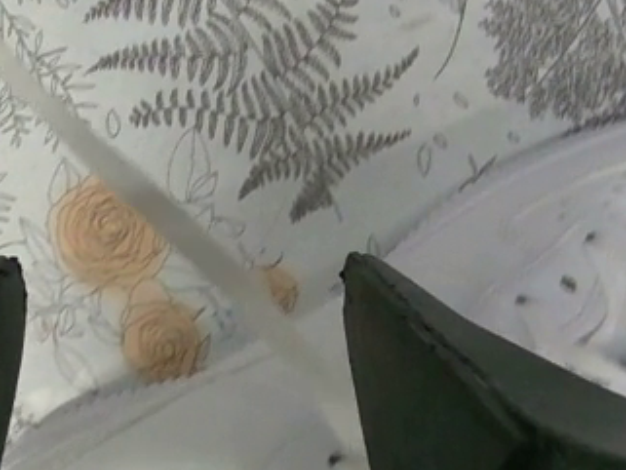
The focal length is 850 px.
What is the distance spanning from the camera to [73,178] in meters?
0.28

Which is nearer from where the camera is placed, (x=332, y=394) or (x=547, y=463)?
(x=547, y=463)

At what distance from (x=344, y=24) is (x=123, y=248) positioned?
107 mm

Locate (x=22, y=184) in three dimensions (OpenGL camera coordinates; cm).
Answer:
(-10.0, 1.7, -27.8)

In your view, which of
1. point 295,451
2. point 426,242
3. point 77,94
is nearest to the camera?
point 295,451

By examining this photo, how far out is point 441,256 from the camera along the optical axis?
0.24 metres

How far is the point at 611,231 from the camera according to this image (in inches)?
8.99

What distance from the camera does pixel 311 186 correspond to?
0.946 ft

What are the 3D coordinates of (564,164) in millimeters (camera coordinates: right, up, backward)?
(72, 21, -256)

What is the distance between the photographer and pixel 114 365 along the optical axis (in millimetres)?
282

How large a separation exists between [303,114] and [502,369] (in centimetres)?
19.9

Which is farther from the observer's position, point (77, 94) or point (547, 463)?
point (77, 94)

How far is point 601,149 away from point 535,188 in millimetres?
25

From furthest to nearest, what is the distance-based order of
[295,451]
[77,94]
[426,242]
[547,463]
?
[77,94], [426,242], [295,451], [547,463]

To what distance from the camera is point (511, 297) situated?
0.22 metres

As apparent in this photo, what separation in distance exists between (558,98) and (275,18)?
9.9 cm

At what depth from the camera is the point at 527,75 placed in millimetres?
295

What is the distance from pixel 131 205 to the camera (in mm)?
282

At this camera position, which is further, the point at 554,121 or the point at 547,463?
the point at 554,121

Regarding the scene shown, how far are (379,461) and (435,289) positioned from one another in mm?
99

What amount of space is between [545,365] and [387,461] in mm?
34

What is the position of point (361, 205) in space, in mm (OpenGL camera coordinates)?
(15, 10, -290)

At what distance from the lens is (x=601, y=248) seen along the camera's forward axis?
0.735ft
